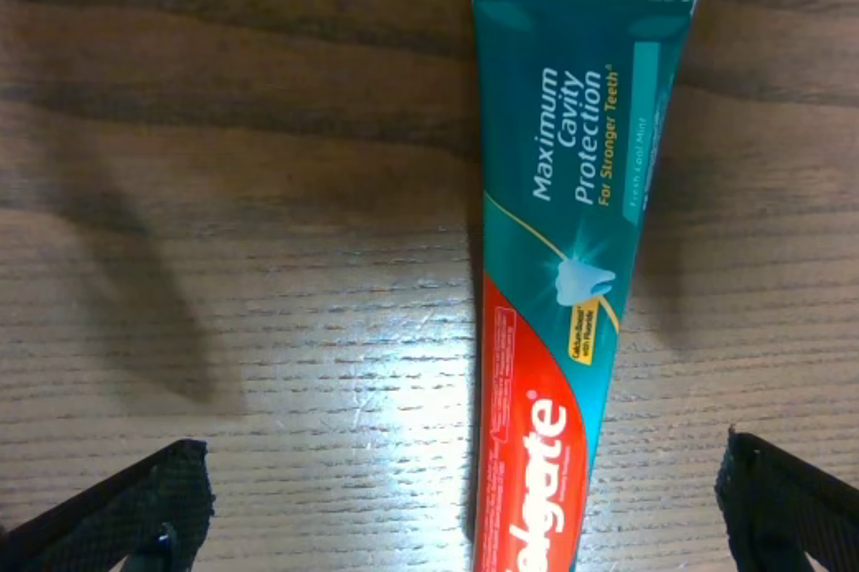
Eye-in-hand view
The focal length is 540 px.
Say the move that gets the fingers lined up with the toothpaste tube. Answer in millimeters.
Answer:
right by 19 and up by 69
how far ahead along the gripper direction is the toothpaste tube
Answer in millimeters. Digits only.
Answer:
15
